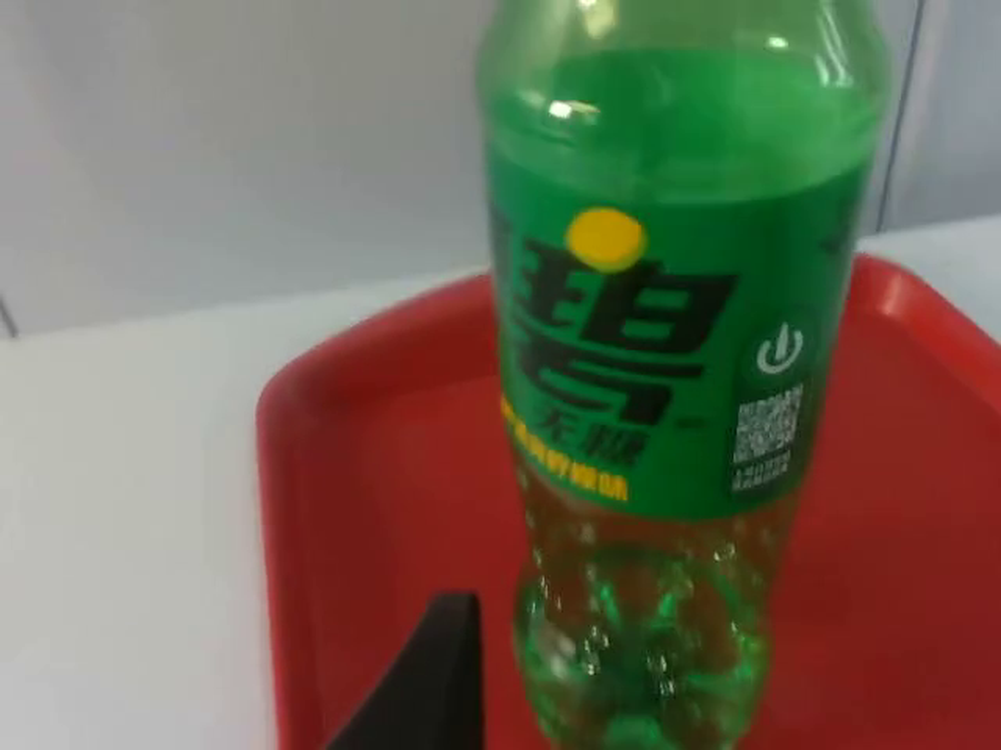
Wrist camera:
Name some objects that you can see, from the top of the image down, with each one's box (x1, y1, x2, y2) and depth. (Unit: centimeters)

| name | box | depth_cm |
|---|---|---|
| green plastic bottle | [477, 0, 888, 750] | 13.0 |
| red tray | [258, 258, 1001, 750] | 31.4 |

